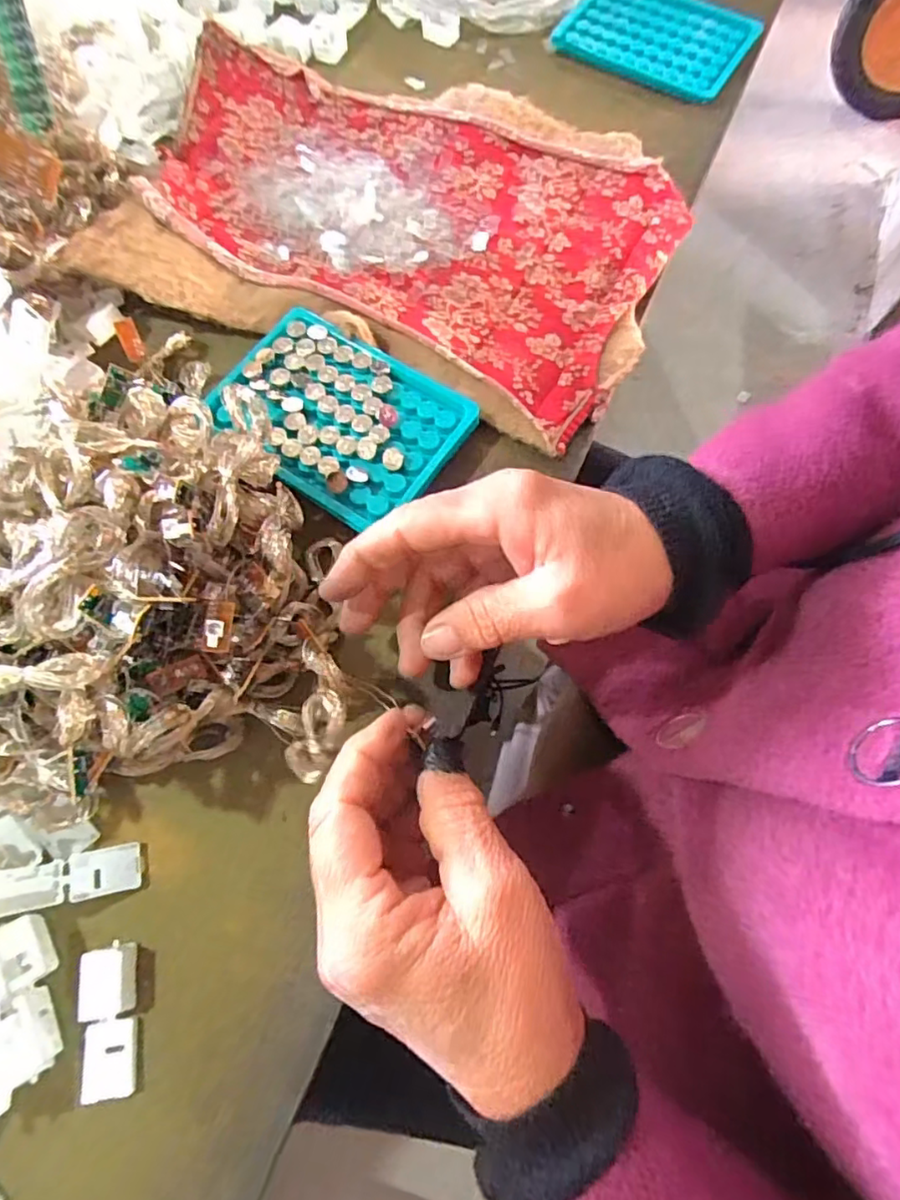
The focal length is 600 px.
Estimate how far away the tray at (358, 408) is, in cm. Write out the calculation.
Opposite edges: (254, 345), (430, 484)
Physical size: about 12.2 cm
Apparent size = sqrt((430 - 254)^2 + (484 - 345)^2) = 224 px
Depth = focal length * physical size / apparent size = 600 * 12.2 / 224 = 32.7 cm
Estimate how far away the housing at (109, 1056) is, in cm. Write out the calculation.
Opposite edges: (111, 1019), (108, 1102)
Physical size: about 3.4 cm
Apparent size = sqrt((111 - 108)^2 + (1102 - 1019)^2) = 83 px
Depth = focal length * physical size / apparent size = 600 * 3.4 / 83 = 24.6 cm
